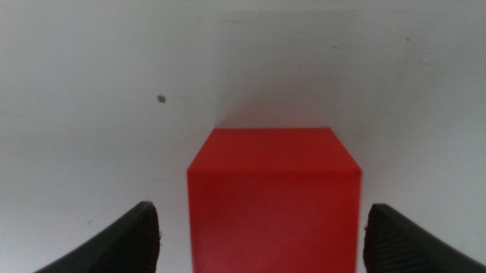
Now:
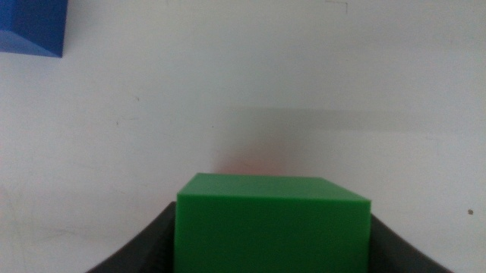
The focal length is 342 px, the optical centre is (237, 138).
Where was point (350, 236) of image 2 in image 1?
on the gripper
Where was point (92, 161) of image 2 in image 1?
out of view
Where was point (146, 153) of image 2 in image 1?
out of view
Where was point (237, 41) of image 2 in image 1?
out of view
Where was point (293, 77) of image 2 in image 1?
out of view
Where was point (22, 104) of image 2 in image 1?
out of view
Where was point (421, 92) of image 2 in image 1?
out of view
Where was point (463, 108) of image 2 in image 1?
out of view
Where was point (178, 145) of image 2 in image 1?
out of view
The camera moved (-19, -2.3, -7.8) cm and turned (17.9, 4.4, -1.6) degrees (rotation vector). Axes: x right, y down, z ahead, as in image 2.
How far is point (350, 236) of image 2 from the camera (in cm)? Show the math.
Match in image 1: it moves with the camera, so can't triangulate
Depth ≈ 10.0 cm
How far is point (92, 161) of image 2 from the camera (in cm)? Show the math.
Match in image 1: out of view, so can't triangulate
Depth ≈ 21.2 cm
